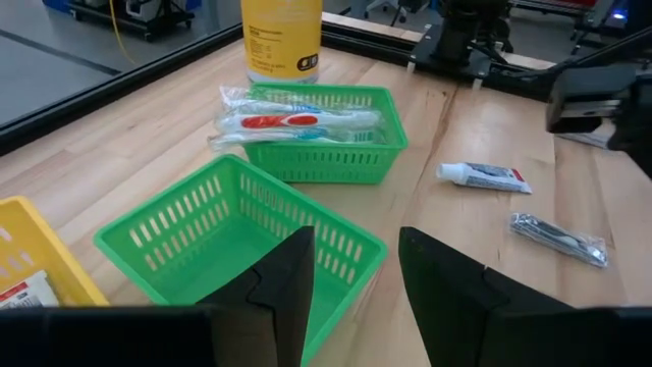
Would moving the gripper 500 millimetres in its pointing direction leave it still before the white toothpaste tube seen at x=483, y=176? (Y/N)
N

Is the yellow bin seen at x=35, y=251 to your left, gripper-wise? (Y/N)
Y

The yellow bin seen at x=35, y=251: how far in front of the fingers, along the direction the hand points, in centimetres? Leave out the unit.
10.5

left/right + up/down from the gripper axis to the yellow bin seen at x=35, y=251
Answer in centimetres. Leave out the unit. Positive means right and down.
(-21.9, 6.7)

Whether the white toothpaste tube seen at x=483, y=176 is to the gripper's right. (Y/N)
Y

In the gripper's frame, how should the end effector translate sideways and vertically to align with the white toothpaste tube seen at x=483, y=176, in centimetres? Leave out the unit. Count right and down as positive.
(14.7, 5.0)

